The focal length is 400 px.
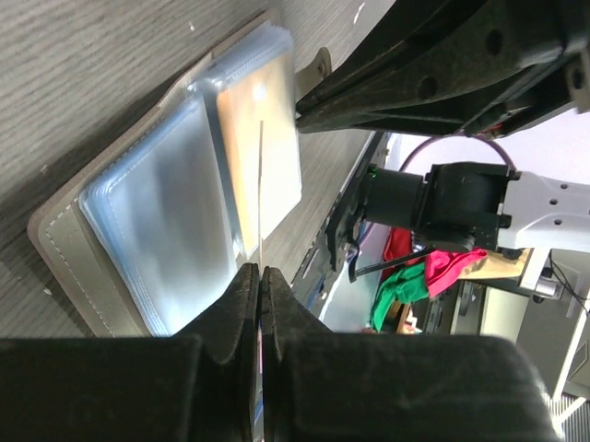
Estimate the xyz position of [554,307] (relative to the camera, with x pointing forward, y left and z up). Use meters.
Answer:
(0.913, -0.568, -0.190)

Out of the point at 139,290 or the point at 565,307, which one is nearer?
the point at 139,290

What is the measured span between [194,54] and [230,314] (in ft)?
0.348

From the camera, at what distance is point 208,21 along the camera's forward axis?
153 mm

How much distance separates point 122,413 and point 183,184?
0.383 feet

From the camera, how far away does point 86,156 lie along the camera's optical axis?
0.373 feet

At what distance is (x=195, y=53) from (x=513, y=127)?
0.140 meters

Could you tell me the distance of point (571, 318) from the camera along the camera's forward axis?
86.7cm

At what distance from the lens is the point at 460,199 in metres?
0.395

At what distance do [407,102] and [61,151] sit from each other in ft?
0.412

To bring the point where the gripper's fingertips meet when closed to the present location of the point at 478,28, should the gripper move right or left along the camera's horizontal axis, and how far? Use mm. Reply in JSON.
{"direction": "right", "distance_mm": 70}

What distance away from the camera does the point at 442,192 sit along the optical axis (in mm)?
404

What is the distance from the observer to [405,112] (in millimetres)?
189

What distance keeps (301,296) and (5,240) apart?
0.285 metres

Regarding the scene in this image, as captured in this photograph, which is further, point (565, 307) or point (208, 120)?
point (565, 307)

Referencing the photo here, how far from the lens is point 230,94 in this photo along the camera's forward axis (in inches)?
6.09

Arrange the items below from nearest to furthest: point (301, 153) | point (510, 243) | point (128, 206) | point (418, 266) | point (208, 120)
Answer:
point (128, 206), point (208, 120), point (301, 153), point (510, 243), point (418, 266)

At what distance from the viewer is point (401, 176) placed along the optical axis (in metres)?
0.437

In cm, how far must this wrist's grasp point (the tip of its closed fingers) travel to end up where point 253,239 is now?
5.7

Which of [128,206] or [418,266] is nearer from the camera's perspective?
[128,206]

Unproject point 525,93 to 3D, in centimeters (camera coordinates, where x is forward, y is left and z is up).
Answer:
(15.7, -8.7, 4.8)

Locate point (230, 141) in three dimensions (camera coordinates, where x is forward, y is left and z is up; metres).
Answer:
(0.163, 0.027, 0.033)

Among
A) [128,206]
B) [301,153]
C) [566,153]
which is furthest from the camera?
[566,153]

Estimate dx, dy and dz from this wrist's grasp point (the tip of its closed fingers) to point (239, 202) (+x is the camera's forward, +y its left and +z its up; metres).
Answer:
(0.033, 0.012, 0.027)

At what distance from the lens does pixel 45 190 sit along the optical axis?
0.103 m

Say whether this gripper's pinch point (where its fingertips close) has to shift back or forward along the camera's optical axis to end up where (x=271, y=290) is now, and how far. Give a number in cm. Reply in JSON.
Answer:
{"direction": "back", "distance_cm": 3.9}
